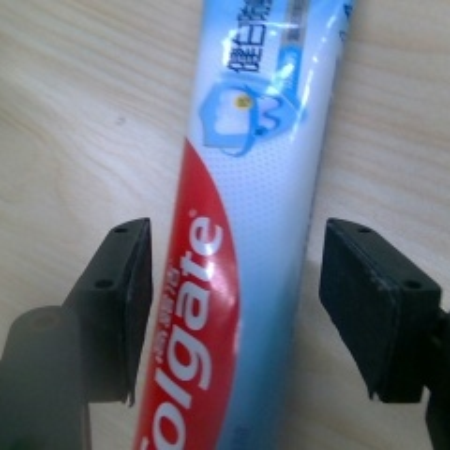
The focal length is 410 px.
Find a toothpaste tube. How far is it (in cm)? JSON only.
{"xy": [272, 40], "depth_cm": 13.1}
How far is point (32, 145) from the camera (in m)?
0.161
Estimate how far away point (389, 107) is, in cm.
14.0
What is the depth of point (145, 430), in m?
0.101
